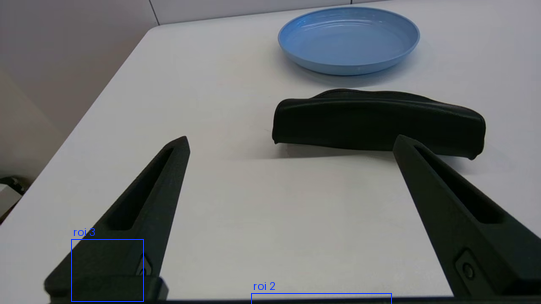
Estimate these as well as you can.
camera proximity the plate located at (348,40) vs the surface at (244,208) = surface at (244,208)
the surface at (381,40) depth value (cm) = 41.5
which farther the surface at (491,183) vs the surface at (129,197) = surface at (491,183)
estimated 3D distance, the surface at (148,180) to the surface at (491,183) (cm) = 27.0
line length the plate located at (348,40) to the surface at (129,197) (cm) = 42.8
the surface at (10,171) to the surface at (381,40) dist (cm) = 119.8
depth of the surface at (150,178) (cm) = 9.3
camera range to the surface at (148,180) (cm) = 9.1
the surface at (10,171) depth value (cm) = 92.1
